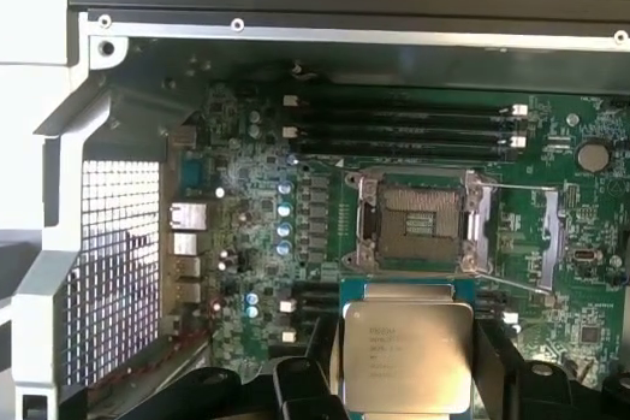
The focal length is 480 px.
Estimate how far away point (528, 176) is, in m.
0.322
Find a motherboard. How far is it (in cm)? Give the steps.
Pixel: (316, 187)
Edges: (173, 228), (627, 238)
Size in the image = sqrt((627 - 173)^2 + (238 - 228)^2) = 454 px
Real size ≈ 30.1 cm
Depth = focal length * real size / size in the image = 480 * 30.1 / 454 = 31.8 cm
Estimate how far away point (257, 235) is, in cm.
33.1
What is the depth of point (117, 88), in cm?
19.7
